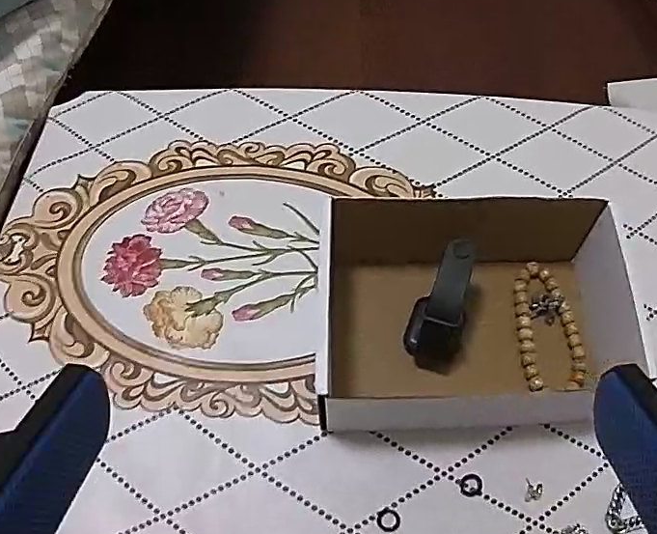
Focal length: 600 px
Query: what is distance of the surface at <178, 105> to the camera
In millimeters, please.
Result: 466 mm
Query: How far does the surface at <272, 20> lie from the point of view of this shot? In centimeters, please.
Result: 119.1 cm
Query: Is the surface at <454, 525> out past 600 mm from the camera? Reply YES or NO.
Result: NO
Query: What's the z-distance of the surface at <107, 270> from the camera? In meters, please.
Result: 0.389 m
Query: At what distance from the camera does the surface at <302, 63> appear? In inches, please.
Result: 44.3 in
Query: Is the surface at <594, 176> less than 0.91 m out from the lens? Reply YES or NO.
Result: YES
